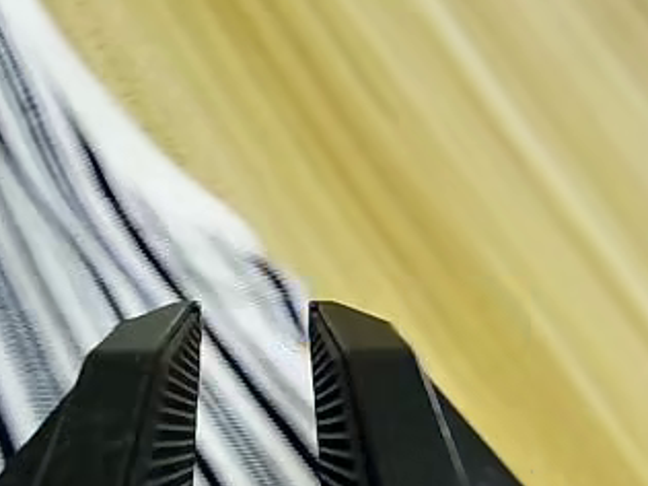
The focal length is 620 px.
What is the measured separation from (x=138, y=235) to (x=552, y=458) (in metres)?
0.136

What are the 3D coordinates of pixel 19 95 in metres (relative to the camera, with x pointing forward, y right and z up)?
(0.141, -0.070, 0.034)

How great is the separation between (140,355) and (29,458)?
17 mm

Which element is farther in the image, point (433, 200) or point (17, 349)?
point (433, 200)

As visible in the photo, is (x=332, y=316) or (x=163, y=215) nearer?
(x=332, y=316)

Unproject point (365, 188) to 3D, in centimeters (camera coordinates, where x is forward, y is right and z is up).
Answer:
(19.8, 1.3, 1.7)

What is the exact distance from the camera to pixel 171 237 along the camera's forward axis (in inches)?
5.77

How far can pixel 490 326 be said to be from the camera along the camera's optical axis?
20.1cm

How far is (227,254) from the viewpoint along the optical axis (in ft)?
0.505

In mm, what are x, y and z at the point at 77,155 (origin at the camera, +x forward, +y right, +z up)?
(142, -58, 20)

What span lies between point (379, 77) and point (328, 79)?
0.082ft

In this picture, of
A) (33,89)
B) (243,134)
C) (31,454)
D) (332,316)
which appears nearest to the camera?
(31,454)

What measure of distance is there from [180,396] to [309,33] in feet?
0.552

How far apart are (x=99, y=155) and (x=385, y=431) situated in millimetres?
109

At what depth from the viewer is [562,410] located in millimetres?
201

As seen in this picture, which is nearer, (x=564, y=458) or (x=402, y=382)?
(x=402, y=382)

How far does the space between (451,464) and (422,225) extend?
0.149 m

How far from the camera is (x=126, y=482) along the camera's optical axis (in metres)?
0.057

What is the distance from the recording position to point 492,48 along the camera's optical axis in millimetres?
289

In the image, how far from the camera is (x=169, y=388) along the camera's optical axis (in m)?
0.072

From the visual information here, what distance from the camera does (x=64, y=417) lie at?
0.208 feet

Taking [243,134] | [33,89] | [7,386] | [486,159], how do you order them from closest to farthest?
[7,386], [33,89], [243,134], [486,159]

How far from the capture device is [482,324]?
200 millimetres
